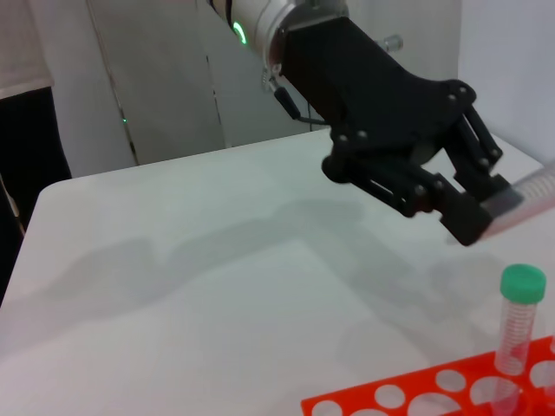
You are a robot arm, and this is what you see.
Check which of the spot at pixel (68, 319) and the spot at pixel (414, 62) is farther from the camera.
The spot at pixel (414, 62).
Measure the straight-line distance from the spot at pixel (244, 304) to the spot at pixel (68, 319).
160 mm.
How far does the camera sit from the spot at pixel (239, 302)?
476 mm.
Now determine: the spot at pixel (466, 342) or the spot at pixel (427, 234), which is farther from the camera?
The spot at pixel (427, 234).
Find the depth of the spot at pixel (431, 240).
529 mm.
So how far away from us is the spot at pixel (244, 304) in this picture?
473 mm.
